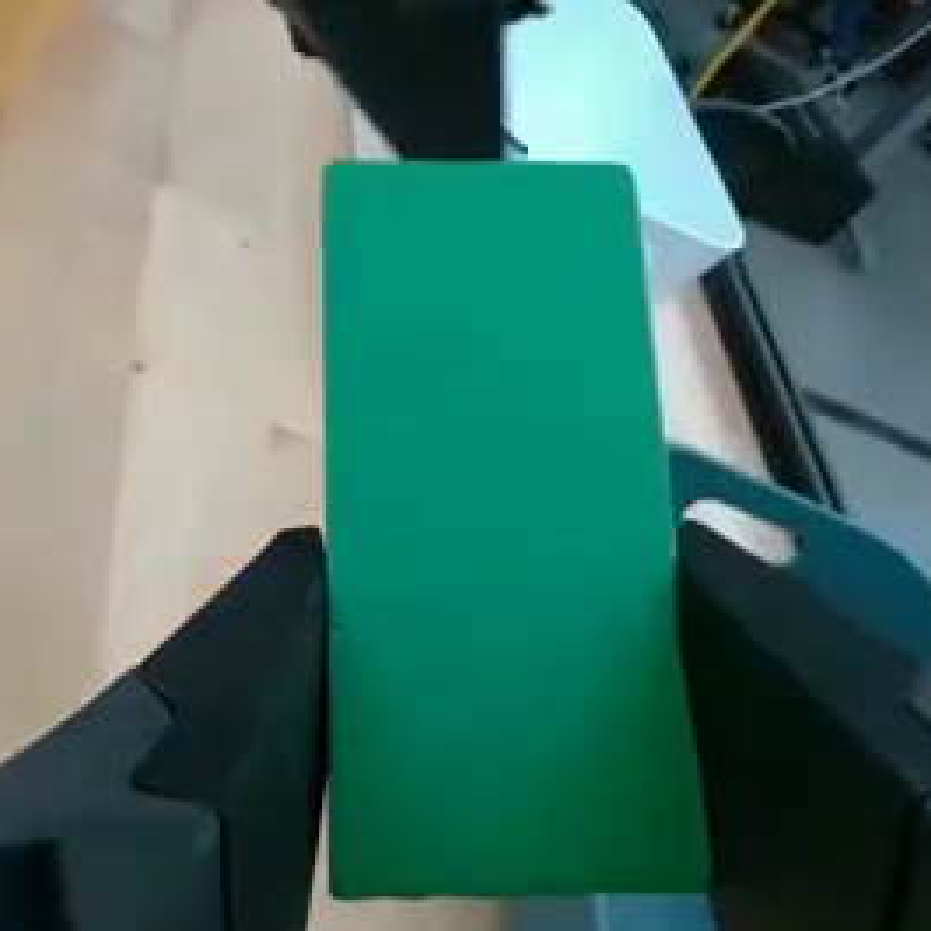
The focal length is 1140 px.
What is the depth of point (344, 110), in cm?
51.9
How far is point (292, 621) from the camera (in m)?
0.084
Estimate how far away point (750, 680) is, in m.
0.078
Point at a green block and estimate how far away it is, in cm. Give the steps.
Location: (512, 743)
Edges: (510, 167), (518, 895)
Size in the image = sqrt((518 - 510)^2 + (895 - 167)^2) = 728 px
True size: about 6.1 cm
Distance from the camera = focal length * true size / size in the image = 1140 * 6.1 / 728 = 9.6 cm
